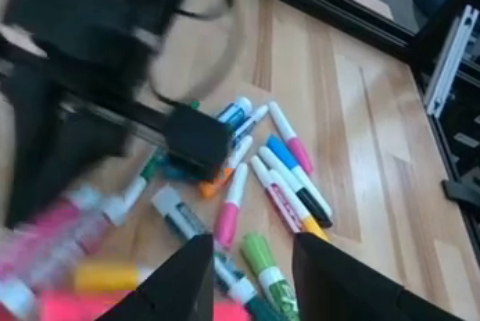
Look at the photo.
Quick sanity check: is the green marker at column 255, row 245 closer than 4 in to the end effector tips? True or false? false
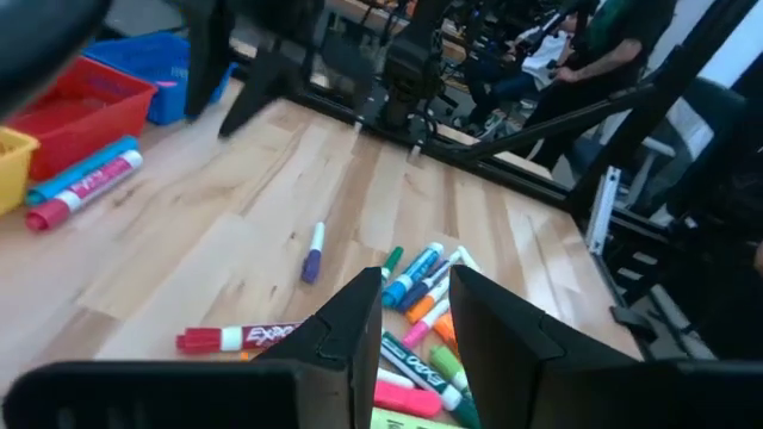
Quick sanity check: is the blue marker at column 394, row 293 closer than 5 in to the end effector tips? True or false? false
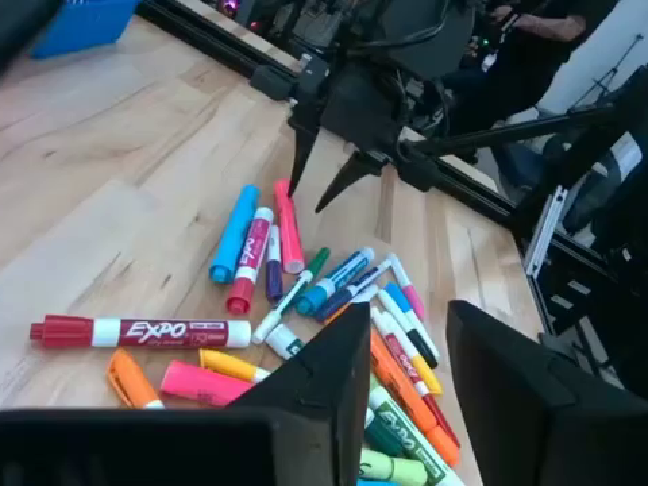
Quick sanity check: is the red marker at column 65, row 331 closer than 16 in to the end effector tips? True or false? true
